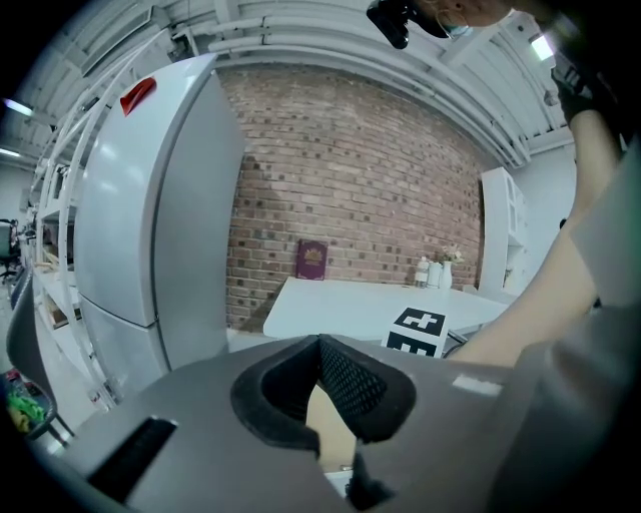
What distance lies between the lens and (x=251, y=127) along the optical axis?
77.1 cm

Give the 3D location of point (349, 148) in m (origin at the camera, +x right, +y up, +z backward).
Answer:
(0.199, 0.714, -0.863)

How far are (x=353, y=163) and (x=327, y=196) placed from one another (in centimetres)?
29.6

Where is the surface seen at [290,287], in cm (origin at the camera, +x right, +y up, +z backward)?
(-12.3, -13.3, -65.3)

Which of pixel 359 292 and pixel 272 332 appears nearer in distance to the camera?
pixel 272 332

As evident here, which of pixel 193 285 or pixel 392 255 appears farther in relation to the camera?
pixel 392 255

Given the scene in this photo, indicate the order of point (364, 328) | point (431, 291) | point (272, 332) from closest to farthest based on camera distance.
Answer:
point (272, 332)
point (364, 328)
point (431, 291)

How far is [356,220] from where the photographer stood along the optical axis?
903 mm

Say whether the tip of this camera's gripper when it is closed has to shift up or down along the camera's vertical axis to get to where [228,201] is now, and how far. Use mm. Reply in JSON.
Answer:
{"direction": "up", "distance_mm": 335}

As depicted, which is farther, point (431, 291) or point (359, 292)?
point (431, 291)

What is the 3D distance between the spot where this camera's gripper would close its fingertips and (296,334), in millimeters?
216

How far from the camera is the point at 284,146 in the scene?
812mm

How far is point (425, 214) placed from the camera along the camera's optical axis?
0.970 metres

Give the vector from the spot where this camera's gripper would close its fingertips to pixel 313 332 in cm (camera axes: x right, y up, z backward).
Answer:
(-1.9, -10.9, -19.7)

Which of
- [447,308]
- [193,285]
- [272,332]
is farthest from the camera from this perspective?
[447,308]

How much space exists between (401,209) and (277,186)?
0.818 metres

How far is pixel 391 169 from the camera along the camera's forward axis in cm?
91.1

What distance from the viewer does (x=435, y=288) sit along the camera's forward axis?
903 mm

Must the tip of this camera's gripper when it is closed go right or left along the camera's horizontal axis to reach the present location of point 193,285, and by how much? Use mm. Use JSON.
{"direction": "left", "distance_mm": 478}

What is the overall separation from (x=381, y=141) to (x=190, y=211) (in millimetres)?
1208

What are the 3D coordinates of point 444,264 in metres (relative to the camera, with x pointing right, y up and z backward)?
(0.905, -0.051, -0.911)

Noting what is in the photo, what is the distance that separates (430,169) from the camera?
0.955m

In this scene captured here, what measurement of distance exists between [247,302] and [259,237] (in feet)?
1.291

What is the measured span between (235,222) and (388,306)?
88.5 cm

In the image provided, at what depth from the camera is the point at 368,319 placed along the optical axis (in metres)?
0.401

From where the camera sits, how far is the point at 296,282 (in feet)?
2.489

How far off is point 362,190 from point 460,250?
40.71 inches
